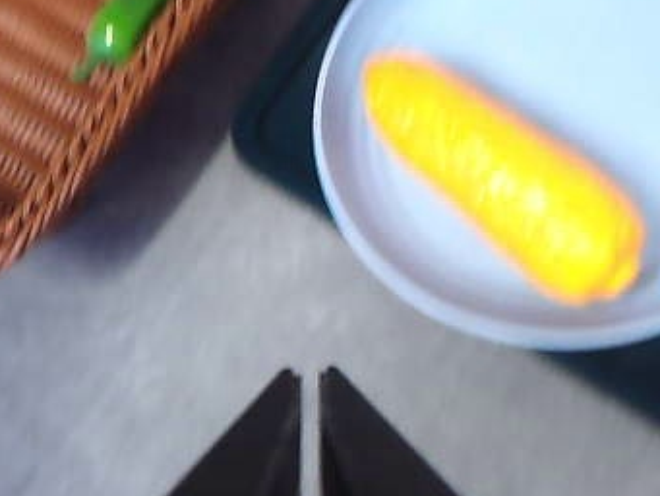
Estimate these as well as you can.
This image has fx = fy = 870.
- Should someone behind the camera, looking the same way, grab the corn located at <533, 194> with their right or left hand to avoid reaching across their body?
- right
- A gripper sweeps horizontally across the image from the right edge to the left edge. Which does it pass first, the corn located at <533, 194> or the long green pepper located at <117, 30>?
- the corn
